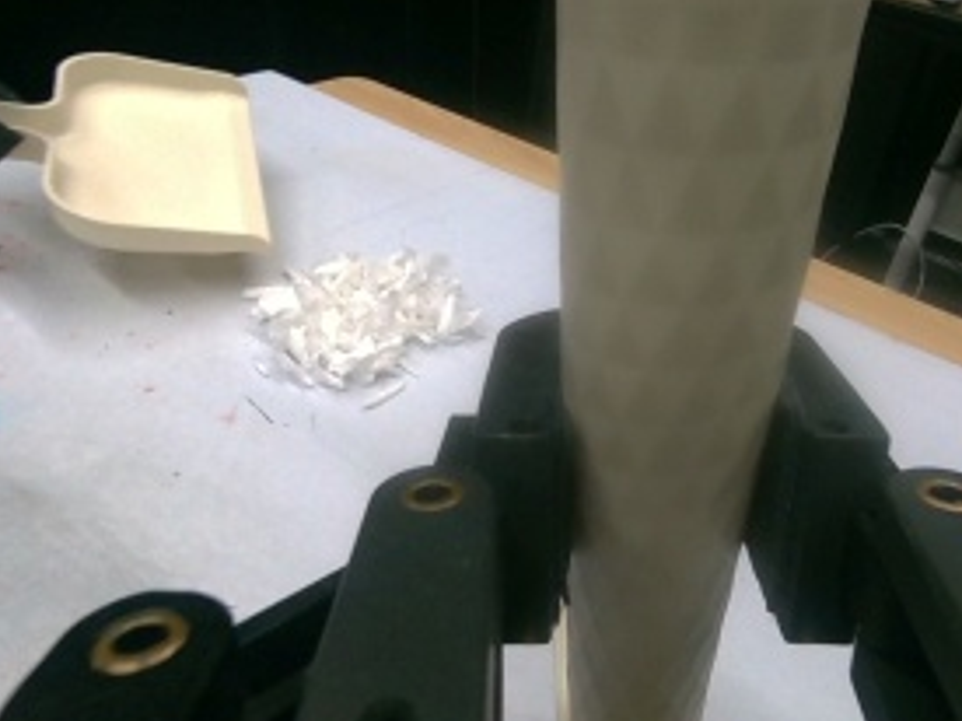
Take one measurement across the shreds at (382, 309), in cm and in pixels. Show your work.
Real size ≈ 10.9 cm
Opposite edges: (273, 346), (459, 284)
Apparent size = sqrt((459 - 273)^2 + (346 - 284)^2) = 196 px
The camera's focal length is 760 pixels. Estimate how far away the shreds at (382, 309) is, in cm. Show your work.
Depth = focal length * real size / apparent size = 760 * 10.9 / 196 = 42.3 cm
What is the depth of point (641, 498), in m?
0.083
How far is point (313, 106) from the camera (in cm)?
64.5
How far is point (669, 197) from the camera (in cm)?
6.3
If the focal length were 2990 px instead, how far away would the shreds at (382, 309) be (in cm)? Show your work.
Depth = focal length * real size / apparent size = 2990 * 10.9 / 196 = 166.3 cm
